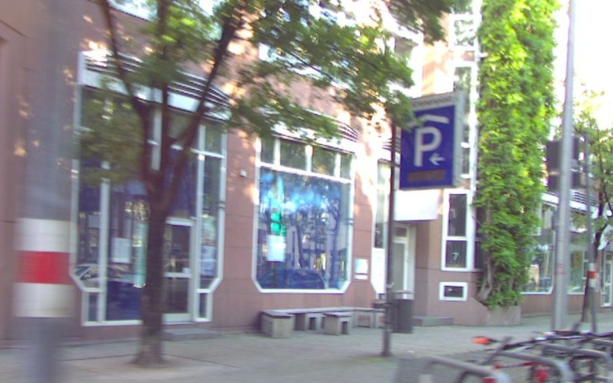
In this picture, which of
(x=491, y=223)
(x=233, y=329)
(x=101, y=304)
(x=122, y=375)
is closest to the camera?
(x=122, y=375)

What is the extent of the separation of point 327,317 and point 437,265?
590 cm

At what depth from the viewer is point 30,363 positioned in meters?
9.03

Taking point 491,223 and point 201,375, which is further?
point 491,223

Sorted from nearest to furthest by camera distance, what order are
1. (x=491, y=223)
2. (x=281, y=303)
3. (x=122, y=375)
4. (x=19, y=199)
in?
(x=122, y=375) → (x=19, y=199) → (x=281, y=303) → (x=491, y=223)

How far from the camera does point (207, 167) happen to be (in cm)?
1518

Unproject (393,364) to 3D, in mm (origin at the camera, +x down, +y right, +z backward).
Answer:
(2616, 1346, -11082)

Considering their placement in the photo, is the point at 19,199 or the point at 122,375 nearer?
the point at 122,375

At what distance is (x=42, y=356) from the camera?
9.81 metres

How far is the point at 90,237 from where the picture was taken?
12456 mm

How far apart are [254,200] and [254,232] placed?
69 cm

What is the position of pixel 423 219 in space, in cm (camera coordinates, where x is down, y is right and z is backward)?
(84, 333, -2130)

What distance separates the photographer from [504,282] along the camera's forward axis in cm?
2180

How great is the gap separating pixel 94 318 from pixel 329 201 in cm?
812

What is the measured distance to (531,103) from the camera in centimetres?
2190

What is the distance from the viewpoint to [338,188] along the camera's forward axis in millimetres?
19037

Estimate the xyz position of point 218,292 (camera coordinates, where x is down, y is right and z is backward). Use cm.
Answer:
(210, -188, -1484)

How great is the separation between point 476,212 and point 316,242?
5.55 meters

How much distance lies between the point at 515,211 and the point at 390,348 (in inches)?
394

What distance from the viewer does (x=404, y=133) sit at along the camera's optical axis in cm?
1252

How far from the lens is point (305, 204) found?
58.5ft

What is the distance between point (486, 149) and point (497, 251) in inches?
111
